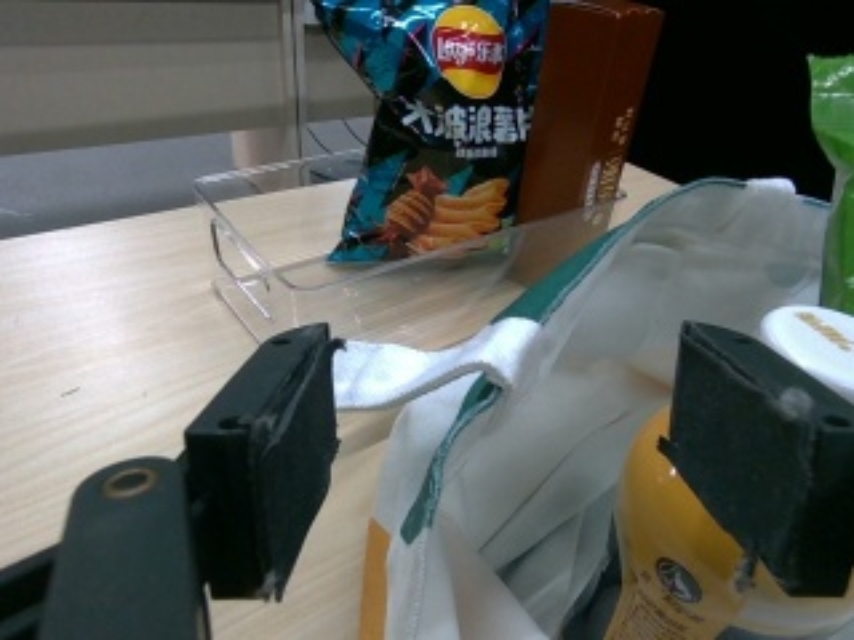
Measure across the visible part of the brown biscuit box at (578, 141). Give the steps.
True span ~ 6.3 cm
Edges: (531, 133), (626, 150)
Apparent span = sqrt((626 - 531)**2 + (150 - 133)**2) = 97 px
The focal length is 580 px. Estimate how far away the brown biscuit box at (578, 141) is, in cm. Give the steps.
Distance = focal length * true span / apparent span = 580 * 6.3 / 97 = 37.7 cm
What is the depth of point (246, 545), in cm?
6.9
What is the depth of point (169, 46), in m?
1.40
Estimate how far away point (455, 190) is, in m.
0.39
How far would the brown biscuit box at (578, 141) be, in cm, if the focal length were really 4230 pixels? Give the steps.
Distance = focal length * true span / apparent span = 4230 * 6.3 / 97 = 274.7 cm
